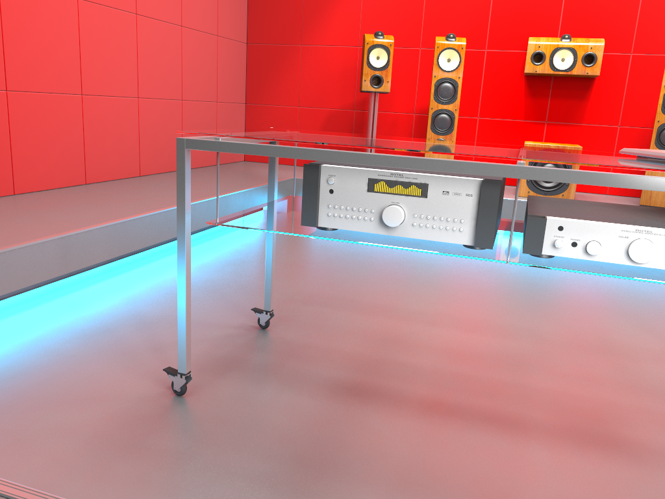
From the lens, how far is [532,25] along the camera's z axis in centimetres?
421

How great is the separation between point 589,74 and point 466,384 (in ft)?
10.2

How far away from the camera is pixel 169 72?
3951 millimetres

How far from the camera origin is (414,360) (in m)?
1.83

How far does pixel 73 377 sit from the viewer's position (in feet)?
5.23

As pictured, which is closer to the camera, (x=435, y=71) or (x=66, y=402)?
(x=66, y=402)

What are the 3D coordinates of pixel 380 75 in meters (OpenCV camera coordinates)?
(0.34, -1.24, 4.10)

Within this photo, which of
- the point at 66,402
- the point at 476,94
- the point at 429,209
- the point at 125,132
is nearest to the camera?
the point at 429,209

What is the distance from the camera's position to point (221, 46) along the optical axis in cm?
455

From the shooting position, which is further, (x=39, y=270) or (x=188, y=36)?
(x=188, y=36)

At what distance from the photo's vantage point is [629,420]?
5.04 feet

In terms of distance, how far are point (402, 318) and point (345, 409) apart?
749 mm

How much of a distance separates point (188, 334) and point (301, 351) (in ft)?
1.56

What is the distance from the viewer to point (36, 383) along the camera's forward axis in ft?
5.08

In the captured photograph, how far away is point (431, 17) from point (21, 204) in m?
3.23

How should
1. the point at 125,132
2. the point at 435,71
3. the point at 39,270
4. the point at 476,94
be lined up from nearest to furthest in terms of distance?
the point at 39,270 < the point at 125,132 < the point at 435,71 < the point at 476,94

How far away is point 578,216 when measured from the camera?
1217mm

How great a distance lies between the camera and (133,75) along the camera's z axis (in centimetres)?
360

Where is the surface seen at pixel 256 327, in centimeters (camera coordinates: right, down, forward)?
(-27, 27, 202)

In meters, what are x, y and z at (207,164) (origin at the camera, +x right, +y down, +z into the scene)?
(-0.99, -0.67, 4.58)

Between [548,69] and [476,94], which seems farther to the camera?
[476,94]

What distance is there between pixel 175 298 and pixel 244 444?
106 centimetres

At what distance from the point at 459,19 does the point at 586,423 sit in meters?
3.61
